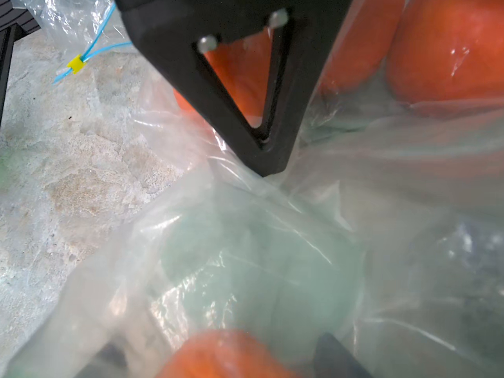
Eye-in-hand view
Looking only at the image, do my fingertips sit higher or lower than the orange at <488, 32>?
lower

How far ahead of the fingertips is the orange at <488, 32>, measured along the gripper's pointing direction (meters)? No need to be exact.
0.07

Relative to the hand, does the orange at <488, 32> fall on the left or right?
right

